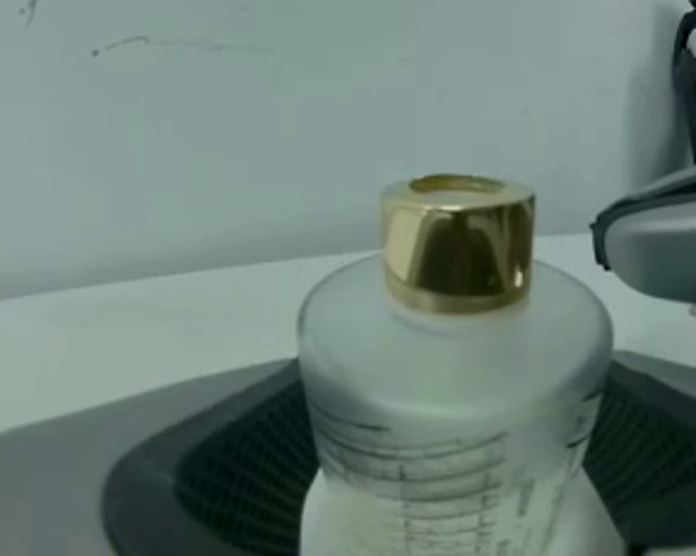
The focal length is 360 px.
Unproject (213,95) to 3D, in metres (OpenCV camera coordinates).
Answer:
(-0.112, -0.135, 0.264)

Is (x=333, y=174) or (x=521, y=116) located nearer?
(x=333, y=174)

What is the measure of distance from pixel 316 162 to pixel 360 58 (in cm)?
10.1

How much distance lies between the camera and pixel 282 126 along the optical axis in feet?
0.95

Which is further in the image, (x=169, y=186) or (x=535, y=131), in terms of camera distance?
(x=535, y=131)

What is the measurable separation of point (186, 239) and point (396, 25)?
26.3 centimetres

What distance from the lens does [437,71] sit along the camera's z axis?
1.025ft

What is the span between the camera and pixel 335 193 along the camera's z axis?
329mm

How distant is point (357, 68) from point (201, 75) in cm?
13.1

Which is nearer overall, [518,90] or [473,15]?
[473,15]

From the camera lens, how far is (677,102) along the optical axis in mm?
490

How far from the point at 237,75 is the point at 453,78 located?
0.21m

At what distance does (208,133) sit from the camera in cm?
27.5

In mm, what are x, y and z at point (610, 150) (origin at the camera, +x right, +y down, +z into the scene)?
(414, -191, 452)

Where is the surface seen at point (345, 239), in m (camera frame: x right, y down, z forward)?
(-0.003, -0.036, 0.350)

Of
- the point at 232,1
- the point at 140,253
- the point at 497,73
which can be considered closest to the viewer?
the point at 232,1

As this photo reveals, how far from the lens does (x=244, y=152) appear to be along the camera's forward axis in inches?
11.40

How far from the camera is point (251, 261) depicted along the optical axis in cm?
32.7

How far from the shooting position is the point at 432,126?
0.34m

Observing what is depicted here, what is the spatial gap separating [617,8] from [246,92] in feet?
1.85

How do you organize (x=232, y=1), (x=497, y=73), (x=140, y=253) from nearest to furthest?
(x=232, y=1)
(x=140, y=253)
(x=497, y=73)

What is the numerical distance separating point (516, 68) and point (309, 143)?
26.1 cm

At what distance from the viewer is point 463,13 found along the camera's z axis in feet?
0.96
